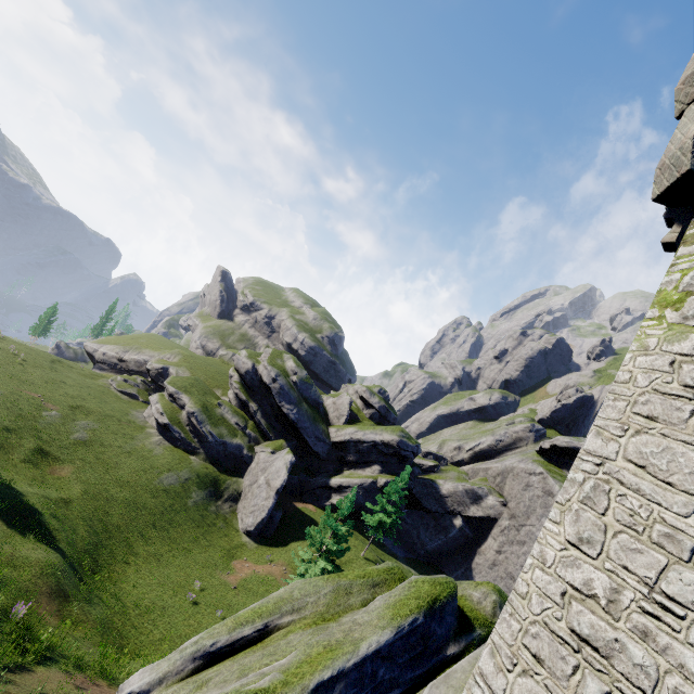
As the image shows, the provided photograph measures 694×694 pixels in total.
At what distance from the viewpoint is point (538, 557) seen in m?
5.23

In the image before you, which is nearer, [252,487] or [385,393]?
[252,487]

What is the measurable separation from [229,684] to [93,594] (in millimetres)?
21264

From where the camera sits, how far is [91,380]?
46094 millimetres

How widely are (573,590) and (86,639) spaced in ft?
79.9

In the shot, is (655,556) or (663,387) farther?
(663,387)

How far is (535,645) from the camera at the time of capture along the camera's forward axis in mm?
4703

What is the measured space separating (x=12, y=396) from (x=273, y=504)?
26.7 m

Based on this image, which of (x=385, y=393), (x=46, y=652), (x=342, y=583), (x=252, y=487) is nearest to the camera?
(x=342, y=583)

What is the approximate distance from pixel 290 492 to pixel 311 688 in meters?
40.9

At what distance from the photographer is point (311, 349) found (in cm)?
7000

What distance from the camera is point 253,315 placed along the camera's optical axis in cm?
7762

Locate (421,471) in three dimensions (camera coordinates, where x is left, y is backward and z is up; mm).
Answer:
(-10141, -47375, -16951)

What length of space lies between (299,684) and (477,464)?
172ft

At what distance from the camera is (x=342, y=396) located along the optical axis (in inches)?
2078

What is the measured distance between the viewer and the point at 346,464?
45906 millimetres

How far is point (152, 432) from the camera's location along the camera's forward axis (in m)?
40.2

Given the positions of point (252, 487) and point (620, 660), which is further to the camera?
point (252, 487)

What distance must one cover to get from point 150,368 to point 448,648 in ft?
175

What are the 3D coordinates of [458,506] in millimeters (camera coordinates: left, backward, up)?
(-14604, -45594, -21016)

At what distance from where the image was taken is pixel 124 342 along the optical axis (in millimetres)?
57406

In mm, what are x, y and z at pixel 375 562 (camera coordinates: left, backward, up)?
(-3036, -36656, -22738)

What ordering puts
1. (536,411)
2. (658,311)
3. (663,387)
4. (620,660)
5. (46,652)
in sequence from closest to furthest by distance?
(620,660)
(663,387)
(658,311)
(46,652)
(536,411)
